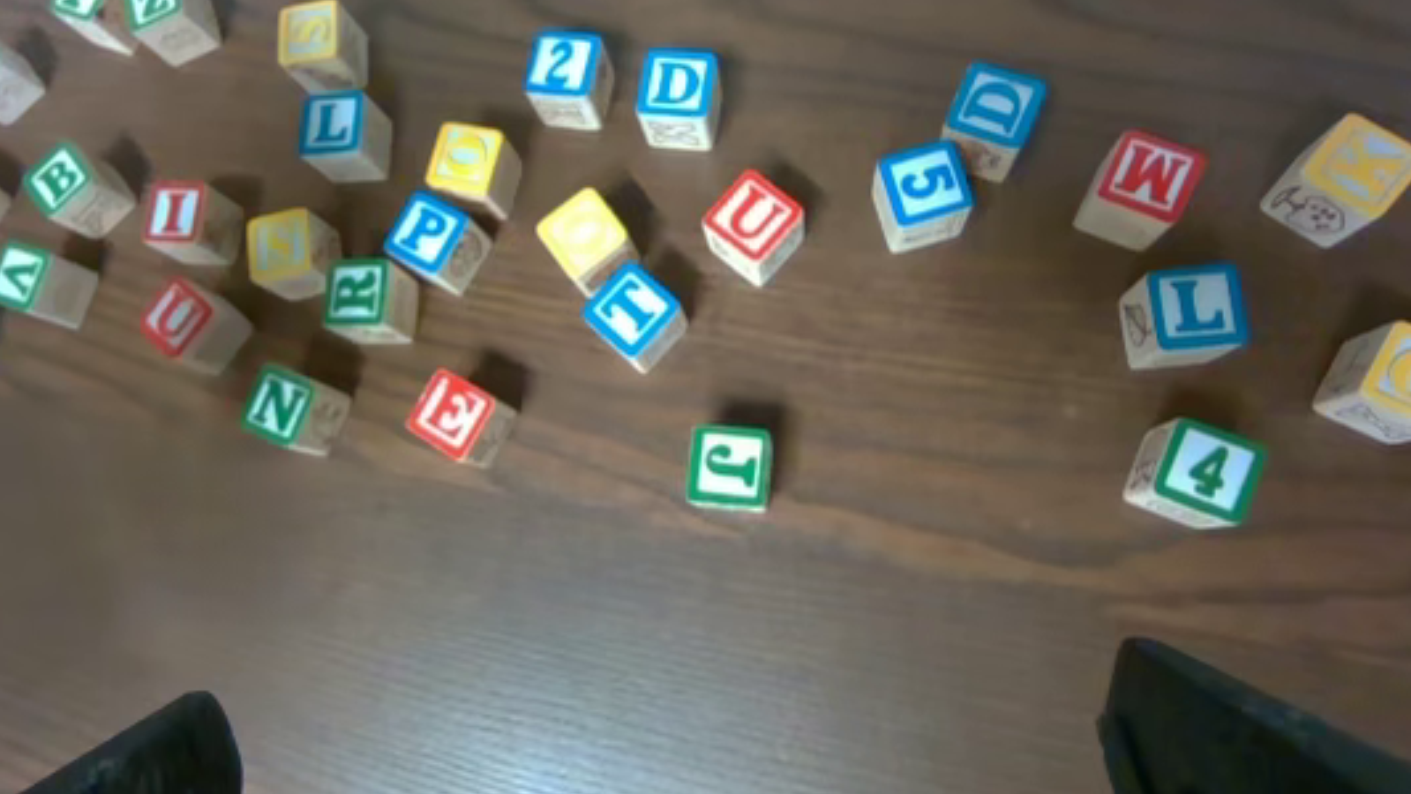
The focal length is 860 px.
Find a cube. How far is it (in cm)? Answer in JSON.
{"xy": [1182, 308], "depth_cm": 30.8}
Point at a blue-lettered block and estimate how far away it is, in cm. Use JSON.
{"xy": [440, 244], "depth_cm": 36.8}
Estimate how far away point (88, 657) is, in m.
0.40
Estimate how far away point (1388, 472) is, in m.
0.31
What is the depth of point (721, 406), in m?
0.36
